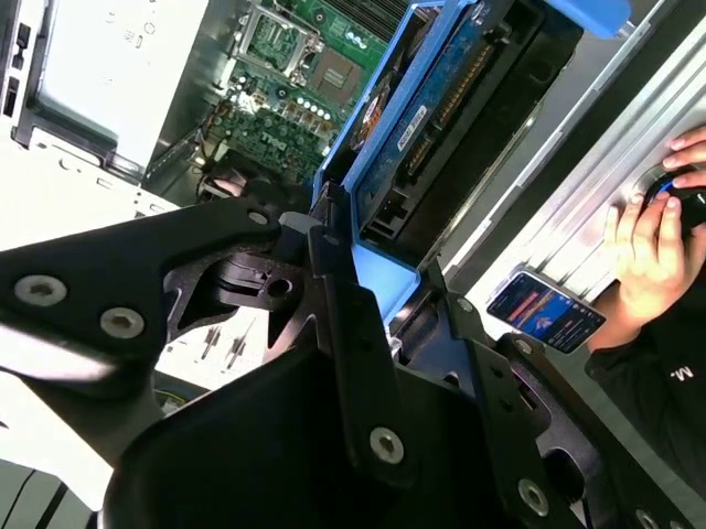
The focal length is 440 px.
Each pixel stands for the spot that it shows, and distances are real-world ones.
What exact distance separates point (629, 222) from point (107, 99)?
20.16 inches

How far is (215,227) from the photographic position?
96 millimetres

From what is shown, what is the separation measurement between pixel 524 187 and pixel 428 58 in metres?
0.205

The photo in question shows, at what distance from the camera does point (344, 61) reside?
40.2cm

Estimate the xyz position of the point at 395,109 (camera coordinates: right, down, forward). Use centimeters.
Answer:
(1.4, -5.0, 14.2)

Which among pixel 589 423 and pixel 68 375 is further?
pixel 589 423

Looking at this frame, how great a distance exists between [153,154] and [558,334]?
53.1 centimetres

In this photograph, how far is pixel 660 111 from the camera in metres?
0.455

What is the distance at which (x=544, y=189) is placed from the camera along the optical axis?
30.7 centimetres

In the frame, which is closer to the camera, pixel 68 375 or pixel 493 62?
pixel 68 375

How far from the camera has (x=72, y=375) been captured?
0.205 ft

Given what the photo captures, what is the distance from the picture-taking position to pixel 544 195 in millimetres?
309

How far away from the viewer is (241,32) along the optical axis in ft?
1.214

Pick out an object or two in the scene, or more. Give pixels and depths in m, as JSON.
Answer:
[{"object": "disk", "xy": [441, 122], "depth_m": 0.120}, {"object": "green motherboard", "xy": [299, 99], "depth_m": 0.413}]

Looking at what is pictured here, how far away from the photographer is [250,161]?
395mm

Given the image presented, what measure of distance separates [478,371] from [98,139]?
0.303 m

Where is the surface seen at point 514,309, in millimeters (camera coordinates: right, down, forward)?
(210, 60, 561)

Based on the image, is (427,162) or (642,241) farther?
(642,241)
